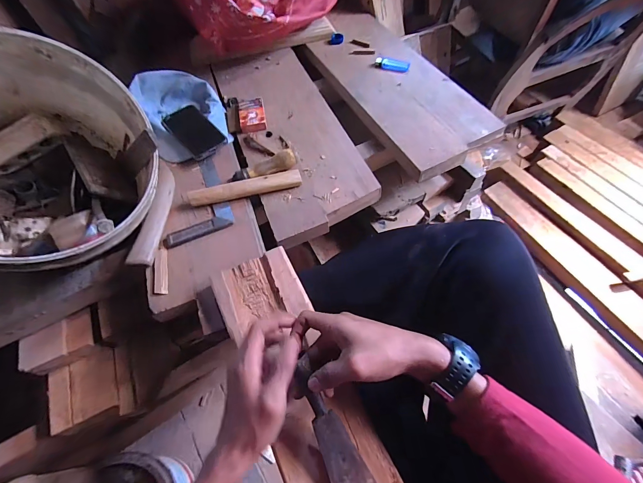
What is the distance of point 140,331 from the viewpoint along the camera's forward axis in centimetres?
58.0

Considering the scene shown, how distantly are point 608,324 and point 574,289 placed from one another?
141 mm

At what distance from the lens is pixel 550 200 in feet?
4.022

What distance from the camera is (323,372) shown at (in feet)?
1.042

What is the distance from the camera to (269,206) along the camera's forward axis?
560 millimetres

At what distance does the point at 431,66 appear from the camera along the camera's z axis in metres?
0.741

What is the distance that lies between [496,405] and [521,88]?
1360 millimetres

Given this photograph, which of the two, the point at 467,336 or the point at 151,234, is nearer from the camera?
the point at 467,336

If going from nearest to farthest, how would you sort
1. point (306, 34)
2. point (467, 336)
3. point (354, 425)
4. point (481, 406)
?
point (481, 406)
point (467, 336)
point (354, 425)
point (306, 34)

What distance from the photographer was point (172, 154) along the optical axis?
0.636 meters

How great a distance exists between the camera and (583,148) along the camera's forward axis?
4.371ft

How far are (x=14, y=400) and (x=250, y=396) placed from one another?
1.224 m

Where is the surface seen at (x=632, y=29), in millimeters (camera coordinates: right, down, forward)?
(1215, -827, 1222)

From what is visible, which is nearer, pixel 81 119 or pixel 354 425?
pixel 354 425

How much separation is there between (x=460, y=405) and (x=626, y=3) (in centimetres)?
149.5

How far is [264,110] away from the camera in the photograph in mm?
677

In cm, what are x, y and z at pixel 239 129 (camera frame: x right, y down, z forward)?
(-17.2, -23.5, 66.0)

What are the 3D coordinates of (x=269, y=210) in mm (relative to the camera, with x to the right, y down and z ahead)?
(-91, -54, 555)

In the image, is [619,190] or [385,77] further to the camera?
[619,190]

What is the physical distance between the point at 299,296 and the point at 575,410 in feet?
1.128

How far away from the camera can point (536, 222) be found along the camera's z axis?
1.207 meters

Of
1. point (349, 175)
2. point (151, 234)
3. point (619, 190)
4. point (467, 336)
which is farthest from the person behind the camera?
point (619, 190)

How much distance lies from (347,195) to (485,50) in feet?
3.978
